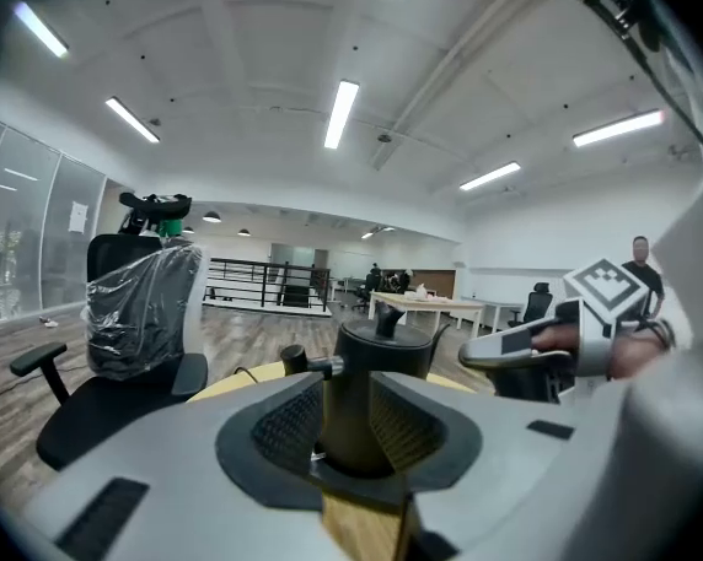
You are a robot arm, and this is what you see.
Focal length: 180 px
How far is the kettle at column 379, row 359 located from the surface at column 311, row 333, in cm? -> approx 263.3 cm
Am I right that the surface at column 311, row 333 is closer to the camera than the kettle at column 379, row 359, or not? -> no
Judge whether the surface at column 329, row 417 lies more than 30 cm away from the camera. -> no
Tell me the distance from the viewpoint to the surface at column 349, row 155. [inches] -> About 136.0 in from the camera.
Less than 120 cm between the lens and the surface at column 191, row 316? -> yes
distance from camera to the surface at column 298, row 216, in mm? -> I'd estimate 4807 mm.
